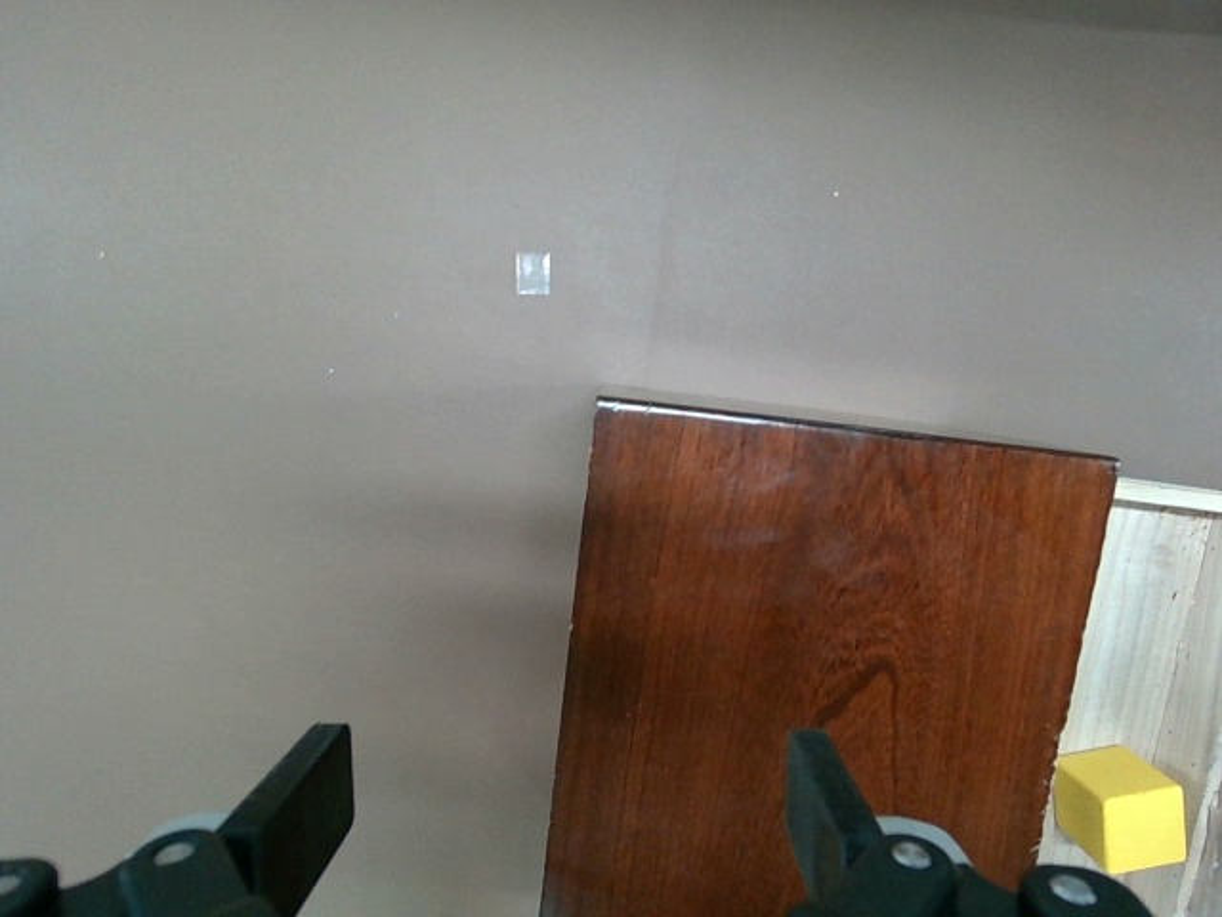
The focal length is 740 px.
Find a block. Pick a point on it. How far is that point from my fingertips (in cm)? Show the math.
Where the fingertips would meet: at (570, 746), depth ≈ 16.4 cm
Block: at (1117, 803), depth ≈ 42.8 cm
Forward = object depth - fingertip depth = 42.8 - 16.4 = 26.4 cm
Right of the fingertips ≈ 30.2 cm
Down from the fingertips ≈ 13.4 cm
Distance = √(forward² + right² + down²) = √(26.4² + 30.2² + 13.4²) = 42.3 cm
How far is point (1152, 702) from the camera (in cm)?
47.3
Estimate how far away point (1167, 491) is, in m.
0.400
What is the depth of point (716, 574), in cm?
36.0
